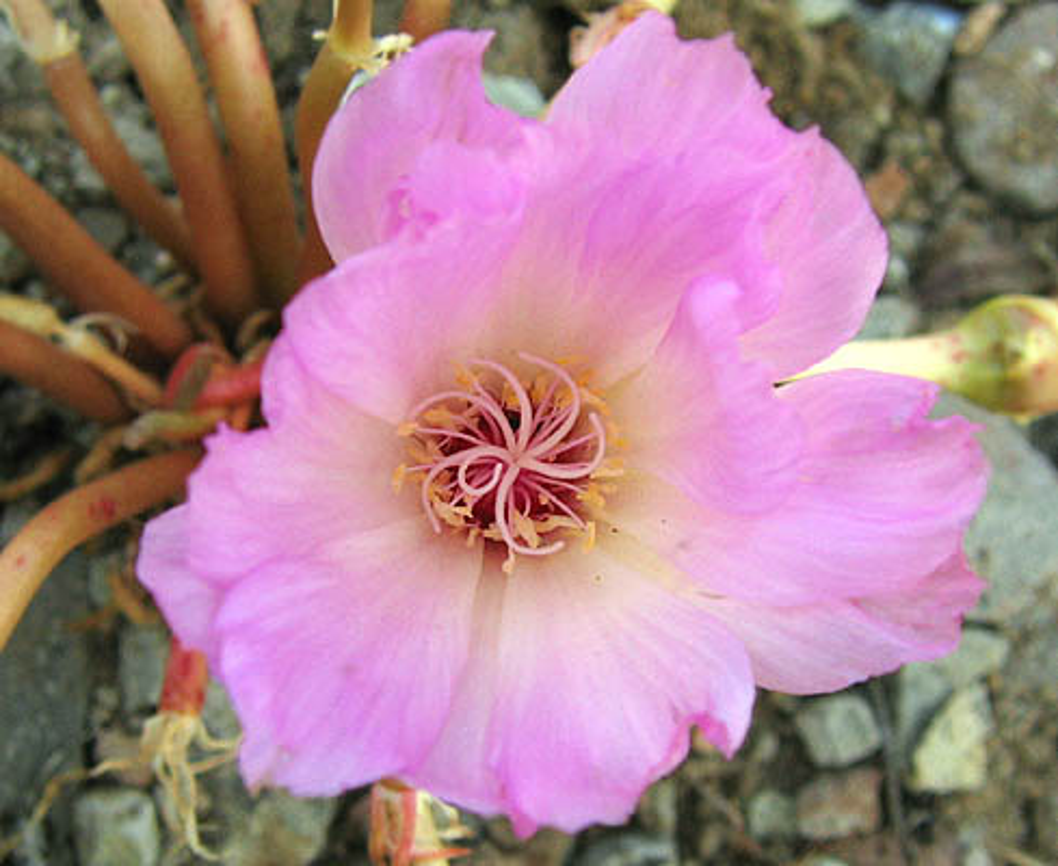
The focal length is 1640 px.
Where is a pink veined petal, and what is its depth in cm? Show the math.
Location: (533, 280)
Edges: (295, 353), (779, 193)
Size in pixels = √((779 − 295)² + (353 − 193)²) = 510 px
Real size ≈ 3.0 cm
Depth = focal length × real size ÷ size in pixels = 1640 × 3.0 ÷ 510 = 9.6 cm
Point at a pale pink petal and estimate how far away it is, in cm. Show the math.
Location: (834, 505)
Edges: (660, 553), (976, 453)
Size in pixels = √((976 − 660)² + (553 − 453)²) = 331 px
Real size ≈ 2.0 cm
Depth = focal length × real size ÷ size in pixels = 1640 × 2.0 ÷ 331 = 9.9 cm
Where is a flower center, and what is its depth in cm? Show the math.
Location: (511, 457)
Edges: (399, 431), (619, 473)
Size in pixels = √((619 − 399)² + (473 − 431)²) = 224 px
Real size ≈ 1.5 cm
Depth = focal length × real size ÷ size in pixels = 1640 × 1.5 ÷ 224 = 11.0 cm
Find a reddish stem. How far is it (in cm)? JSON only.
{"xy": [184, 680], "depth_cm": 12.0}
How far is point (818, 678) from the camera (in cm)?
10.0
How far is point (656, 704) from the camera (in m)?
0.098
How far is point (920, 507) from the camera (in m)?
0.097
